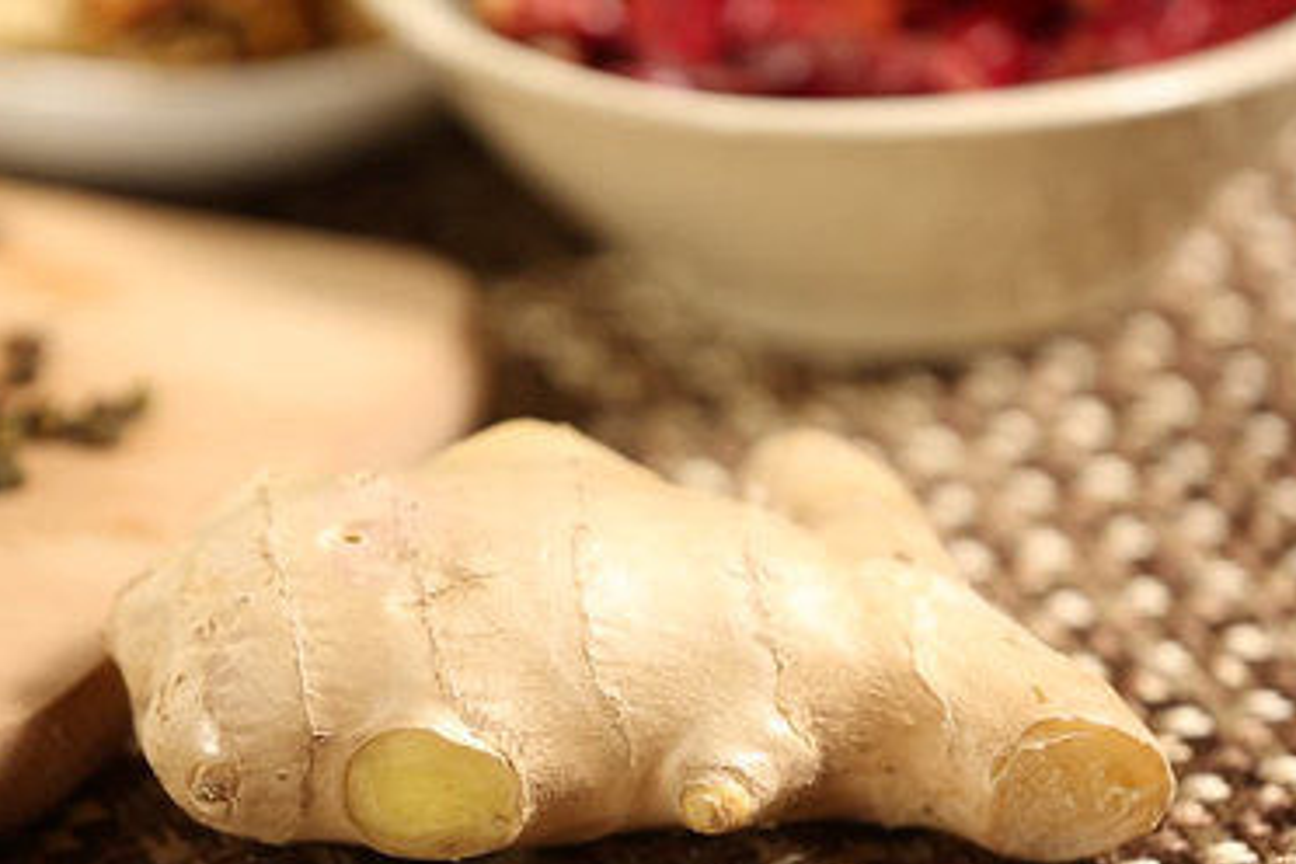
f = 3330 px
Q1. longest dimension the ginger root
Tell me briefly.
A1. Maybe 10.3 centimetres.

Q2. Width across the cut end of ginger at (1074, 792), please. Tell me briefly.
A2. It's about 1.9 centimetres across.

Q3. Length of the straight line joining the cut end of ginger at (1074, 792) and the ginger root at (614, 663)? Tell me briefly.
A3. It's about 4.9 centimetres.

